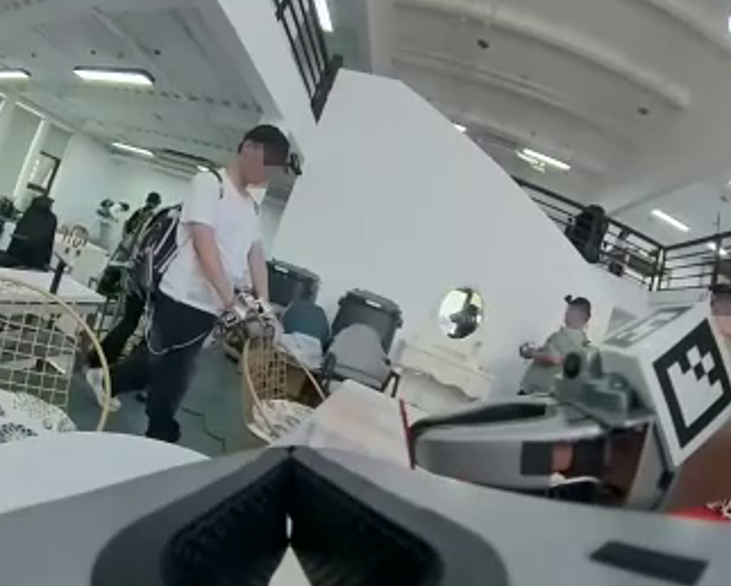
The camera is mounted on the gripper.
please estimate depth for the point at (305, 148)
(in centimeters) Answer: around 374.6 centimeters
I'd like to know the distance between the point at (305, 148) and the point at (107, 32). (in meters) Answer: around 2.455 meters
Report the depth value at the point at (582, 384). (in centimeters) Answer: around 20.9 centimeters
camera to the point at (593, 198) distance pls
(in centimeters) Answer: around 798.1 centimeters
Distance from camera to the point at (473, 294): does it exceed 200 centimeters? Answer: yes
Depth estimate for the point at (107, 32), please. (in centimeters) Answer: around 218.2 centimeters
